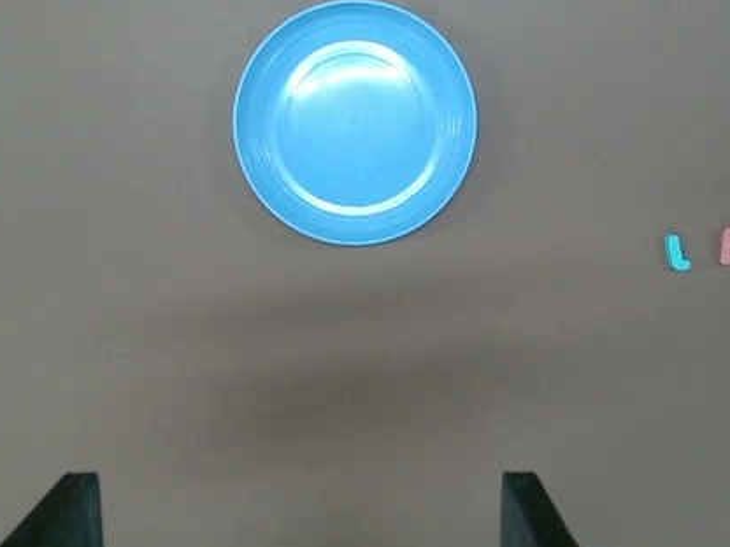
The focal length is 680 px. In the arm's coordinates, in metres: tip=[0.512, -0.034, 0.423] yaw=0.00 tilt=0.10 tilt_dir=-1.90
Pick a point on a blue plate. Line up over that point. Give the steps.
Blue plate: pixel (353, 100)
Spot straight below the gripper: (349, 215)
Gap right in the image ≈ 0.005 m
Gap up in the image ≈ 0.095 m
Image right, in the arm's axes = (cos(yaw), sin(yaw)) = (cos(0.00), sin(0.00)) = (1.000, 0.000)
Image up, in the arm's axes = (-sin(yaw), cos(yaw)) = (0.000, 1.000)
Move = gap right · image right + gap up · image up = 0.005 · (1.000, 0.000) + 0.095 · (0.000, 1.000) = (0.005, 0.095) m
New position = tip + move = (0.512, -0.034) + (0.005, 0.095) = (0.517, 0.061) m
Length of the move = √(0.005² + 0.095²) = 0.095 m
Lined up before moving (within 0.02 m)? 0.095 ≥ 0.02, so no
